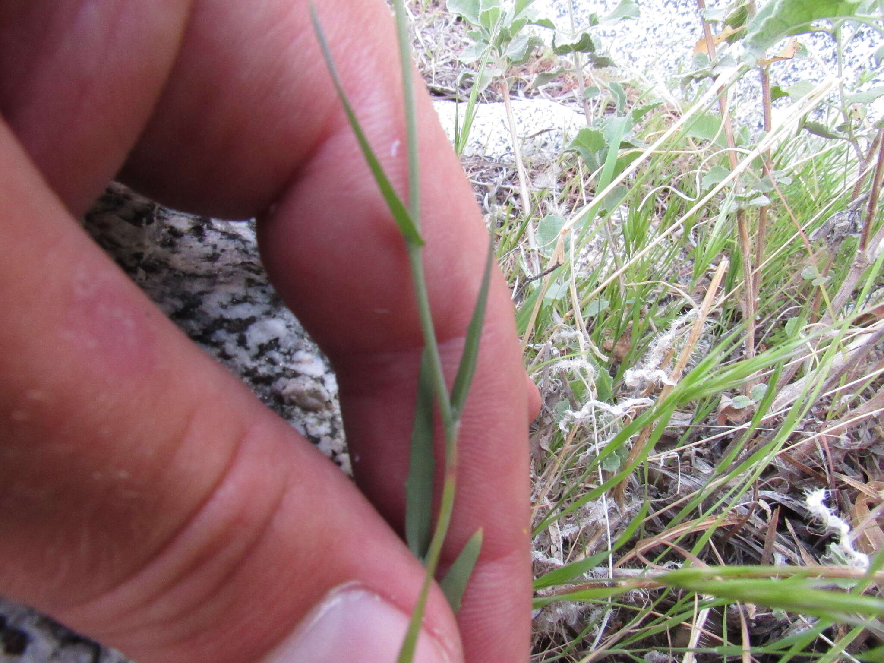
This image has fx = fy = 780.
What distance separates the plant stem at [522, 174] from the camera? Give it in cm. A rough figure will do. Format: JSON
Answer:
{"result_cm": 27}
